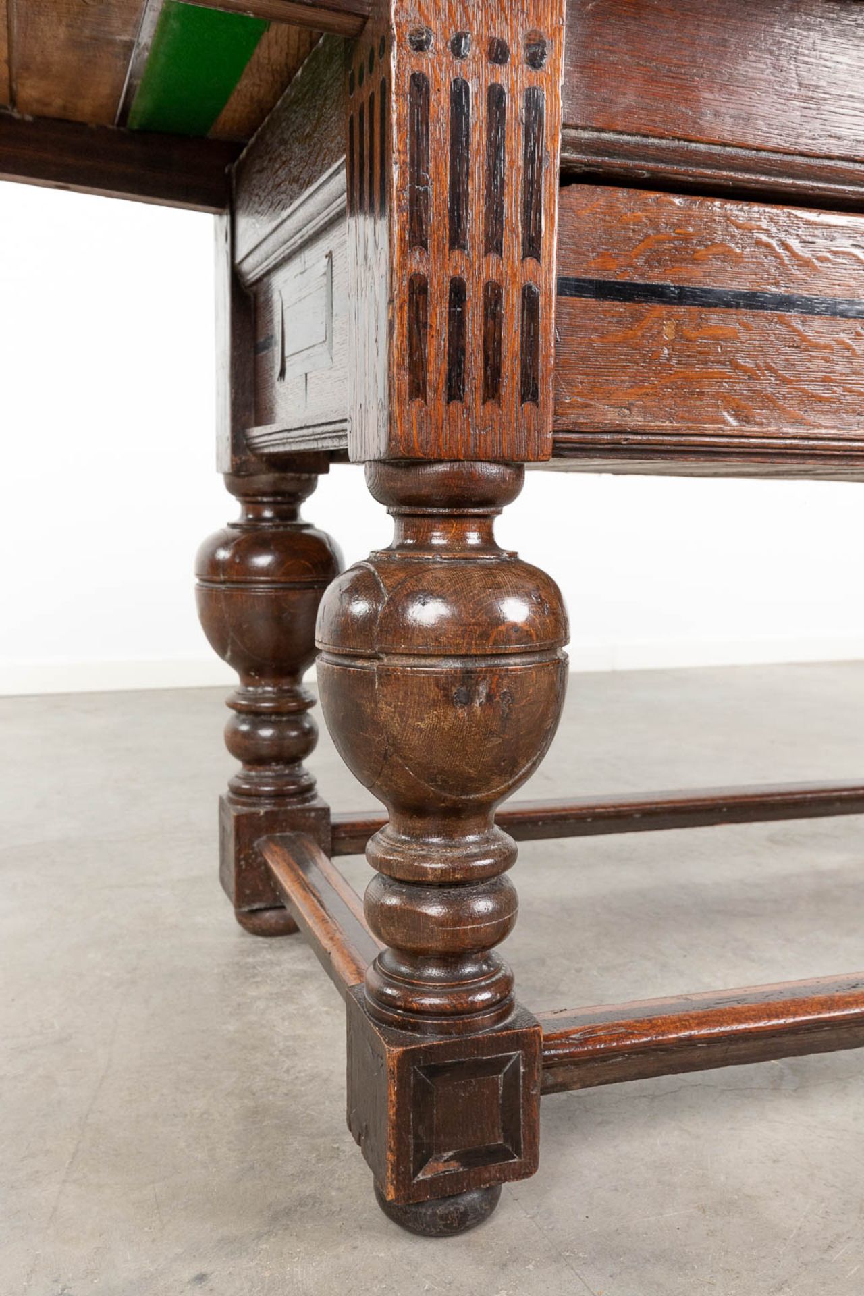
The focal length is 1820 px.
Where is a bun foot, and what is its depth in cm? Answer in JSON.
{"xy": [442, 1212], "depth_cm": 119.7}
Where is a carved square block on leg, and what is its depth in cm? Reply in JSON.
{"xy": [443, 1105], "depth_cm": 119.2}
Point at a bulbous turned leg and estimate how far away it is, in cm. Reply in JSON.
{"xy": [441, 846], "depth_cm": 119.4}
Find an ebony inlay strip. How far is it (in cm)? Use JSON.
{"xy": [418, 161], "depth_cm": 109.6}
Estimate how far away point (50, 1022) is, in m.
1.527
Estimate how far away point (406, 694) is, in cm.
114.0
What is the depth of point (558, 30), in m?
1.111
